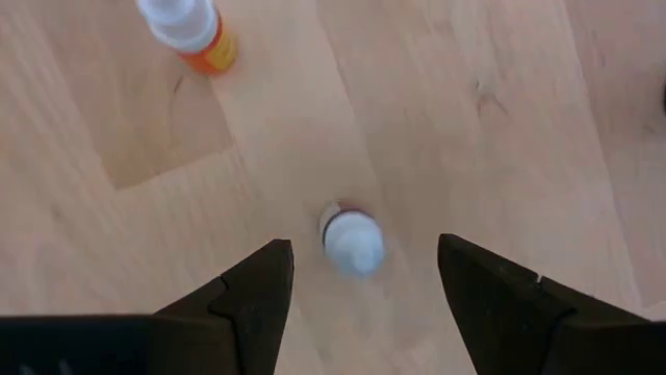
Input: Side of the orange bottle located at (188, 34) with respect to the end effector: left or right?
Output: Left.
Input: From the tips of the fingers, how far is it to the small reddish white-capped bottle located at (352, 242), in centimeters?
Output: 1.6 cm in a straight line.
